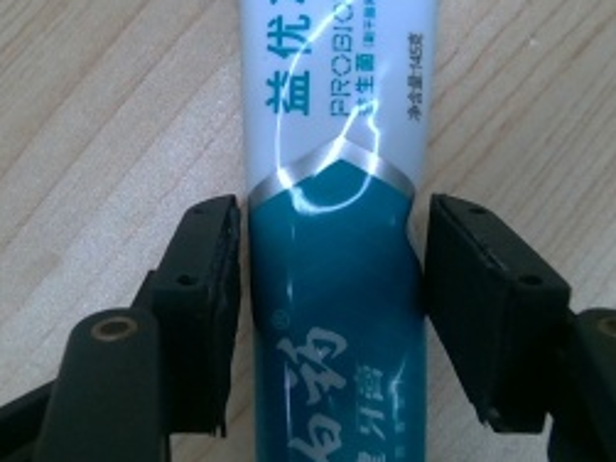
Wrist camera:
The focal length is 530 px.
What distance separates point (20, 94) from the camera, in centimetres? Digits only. 11.4
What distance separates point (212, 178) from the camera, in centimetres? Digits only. 11.7
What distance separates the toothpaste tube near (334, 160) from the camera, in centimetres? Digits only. 8.4
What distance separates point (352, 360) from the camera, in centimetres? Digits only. 8.4
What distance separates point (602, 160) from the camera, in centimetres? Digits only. 11.9
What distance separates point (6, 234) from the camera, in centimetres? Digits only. 11.6
